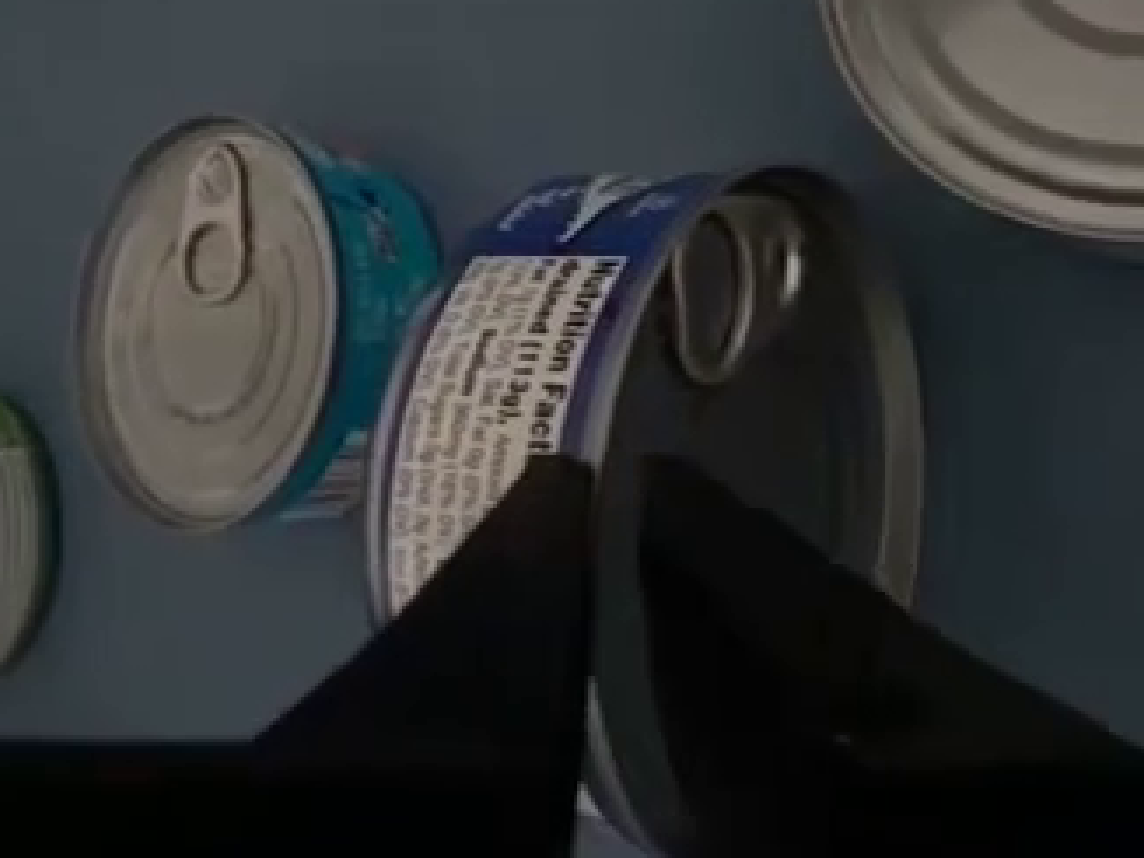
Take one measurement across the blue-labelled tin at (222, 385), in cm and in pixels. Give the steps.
Real size ≈ 8.2 cm
Edge pixels: (178, 522), (304, 140)
Size in pixels = √((304 - 178)² + (522 - 140)²) = 402 px
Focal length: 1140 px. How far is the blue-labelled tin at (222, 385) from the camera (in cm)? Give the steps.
Depth = focal length · real size / size in pixels = 1140 · 8.2 / 402 = 23.3 cm
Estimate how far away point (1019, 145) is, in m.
0.137
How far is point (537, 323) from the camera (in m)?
0.124
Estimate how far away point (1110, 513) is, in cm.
15.4
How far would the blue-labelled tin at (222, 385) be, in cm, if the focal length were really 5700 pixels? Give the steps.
Depth = focal length · real size / size in pixels = 5700 · 8.2 / 402 = 116.3 cm
